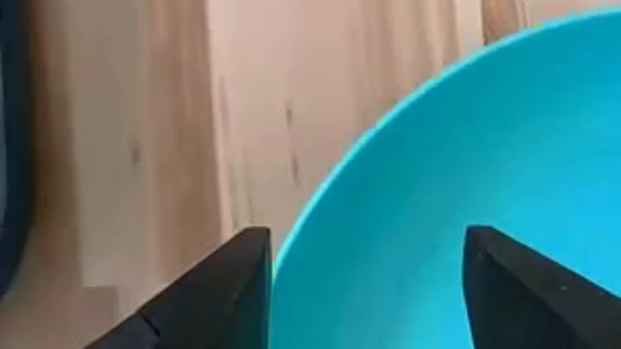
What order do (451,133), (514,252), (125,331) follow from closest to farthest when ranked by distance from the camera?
1. (125,331)
2. (514,252)
3. (451,133)

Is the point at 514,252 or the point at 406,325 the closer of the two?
the point at 514,252

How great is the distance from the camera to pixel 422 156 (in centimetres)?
19.6

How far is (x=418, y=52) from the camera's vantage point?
0.215m

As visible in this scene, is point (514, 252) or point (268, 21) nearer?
point (514, 252)

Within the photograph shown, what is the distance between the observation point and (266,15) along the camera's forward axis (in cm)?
21.1

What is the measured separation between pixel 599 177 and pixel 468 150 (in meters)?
0.050

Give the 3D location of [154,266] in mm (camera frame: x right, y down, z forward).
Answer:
(-49, 29, 213)

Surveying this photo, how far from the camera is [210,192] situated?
0.697ft

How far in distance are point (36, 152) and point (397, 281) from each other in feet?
0.392

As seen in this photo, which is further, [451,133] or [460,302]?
[460,302]

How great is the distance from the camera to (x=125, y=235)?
0.693 ft

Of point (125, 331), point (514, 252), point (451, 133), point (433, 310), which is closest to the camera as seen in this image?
point (125, 331)

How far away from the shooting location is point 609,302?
0.079 metres

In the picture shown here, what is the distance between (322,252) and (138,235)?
0.202 ft

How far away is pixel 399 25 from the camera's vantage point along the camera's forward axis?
214 millimetres

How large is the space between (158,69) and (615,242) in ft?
0.519

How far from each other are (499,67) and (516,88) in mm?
12

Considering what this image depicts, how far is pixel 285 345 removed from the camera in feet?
0.626

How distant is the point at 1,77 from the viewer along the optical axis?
190 millimetres

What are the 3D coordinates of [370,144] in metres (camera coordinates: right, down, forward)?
(0.016, -0.008, 0.181)

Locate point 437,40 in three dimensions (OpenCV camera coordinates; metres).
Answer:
(0.041, -0.043, 0.215)
